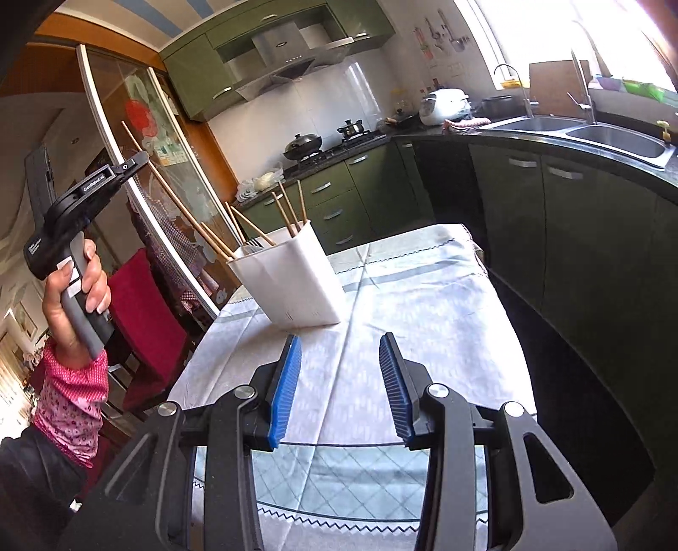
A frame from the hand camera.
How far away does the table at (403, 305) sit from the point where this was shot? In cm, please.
Approximately 37.3 cm.
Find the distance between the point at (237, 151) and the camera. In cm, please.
That's 198.4 cm.
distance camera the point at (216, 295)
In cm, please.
That's 117.1 cm.
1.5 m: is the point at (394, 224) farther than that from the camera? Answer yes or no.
yes
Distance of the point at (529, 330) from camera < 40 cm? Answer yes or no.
no
